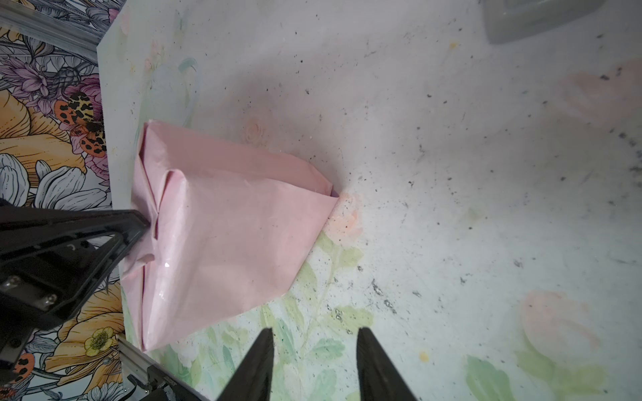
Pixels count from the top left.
How far apart, point to point, are the point at (518,14) and the paper @ (226,236)? Tell me briefly. Answer: Looks like 210 millimeters.
Of the point at (86,342) and the point at (260,138), which lies nearer to the camera? Answer in a sentence. Answer: The point at (260,138) is closer to the camera.
Looking at this photo, would you say the point at (68,252) is nearer to the camera than the point at (518,14)? Answer: nope
How far does the point at (67,173) lie from the point of view of this shot? Tell me briefly. Answer: Roughly 555 millimeters.
Estimate how far from the lens the paper @ (226,236) is. Tell me briefly. Answer: Estimated at 149 millimeters.
Is it the case that the point at (92,78) lies farther from the camera than the point at (166,23)? Answer: yep
